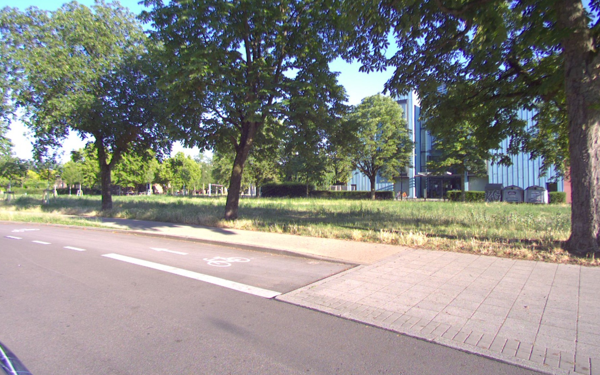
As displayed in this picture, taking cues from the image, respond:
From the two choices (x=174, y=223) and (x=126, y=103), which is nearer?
(x=174, y=223)

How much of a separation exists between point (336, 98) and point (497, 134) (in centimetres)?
558

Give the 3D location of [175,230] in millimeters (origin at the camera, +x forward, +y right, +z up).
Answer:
(11504, -3963, -1328)

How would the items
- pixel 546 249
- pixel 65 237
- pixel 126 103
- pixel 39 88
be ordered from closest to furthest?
1. pixel 546 249
2. pixel 65 237
3. pixel 39 88
4. pixel 126 103

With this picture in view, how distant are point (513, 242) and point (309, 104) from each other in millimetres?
6163

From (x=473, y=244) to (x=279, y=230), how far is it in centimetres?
511

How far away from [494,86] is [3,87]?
62.7ft

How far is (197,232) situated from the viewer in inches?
425

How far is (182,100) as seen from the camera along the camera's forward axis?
12775 millimetres

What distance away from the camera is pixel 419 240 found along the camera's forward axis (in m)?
8.24

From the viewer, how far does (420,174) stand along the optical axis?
1821 inches

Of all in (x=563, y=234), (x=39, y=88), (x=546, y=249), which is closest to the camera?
(x=546, y=249)

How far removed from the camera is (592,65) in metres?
6.48

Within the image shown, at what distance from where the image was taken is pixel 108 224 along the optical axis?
14.1m

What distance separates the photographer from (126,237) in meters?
10.8

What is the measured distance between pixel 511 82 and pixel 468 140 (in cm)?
2012

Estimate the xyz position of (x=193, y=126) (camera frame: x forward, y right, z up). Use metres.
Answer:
(12.55, -3.75, 2.08)

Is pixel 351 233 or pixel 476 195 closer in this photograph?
pixel 351 233

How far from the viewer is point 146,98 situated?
18.4 metres

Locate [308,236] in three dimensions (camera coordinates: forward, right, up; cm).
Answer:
(980, 22, -127)

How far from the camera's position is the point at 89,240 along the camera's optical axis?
10109 mm

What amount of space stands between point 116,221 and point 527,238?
14.8 metres

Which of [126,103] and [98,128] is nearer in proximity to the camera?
[98,128]
